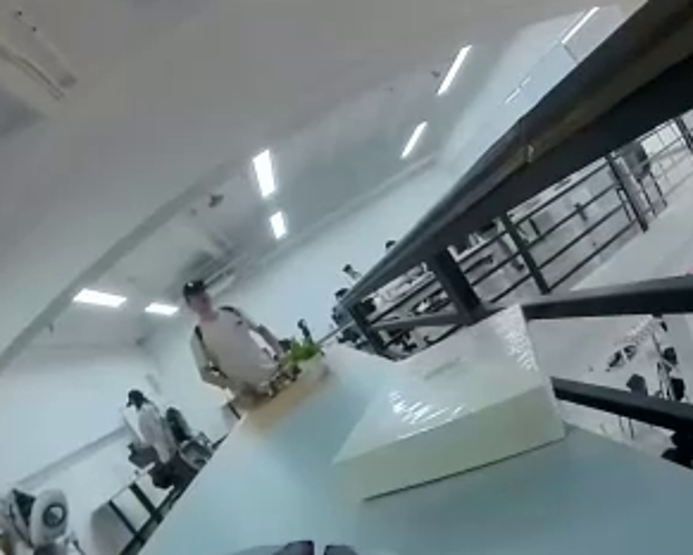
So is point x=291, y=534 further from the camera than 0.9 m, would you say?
No
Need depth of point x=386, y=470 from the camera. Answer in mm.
I'd say 334 mm.
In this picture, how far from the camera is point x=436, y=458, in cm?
Looks like 31.2 cm.
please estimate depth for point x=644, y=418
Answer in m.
I'd estimate 0.399 m.
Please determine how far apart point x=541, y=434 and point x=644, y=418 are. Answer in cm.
approx 28.4 cm
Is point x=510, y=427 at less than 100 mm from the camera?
No
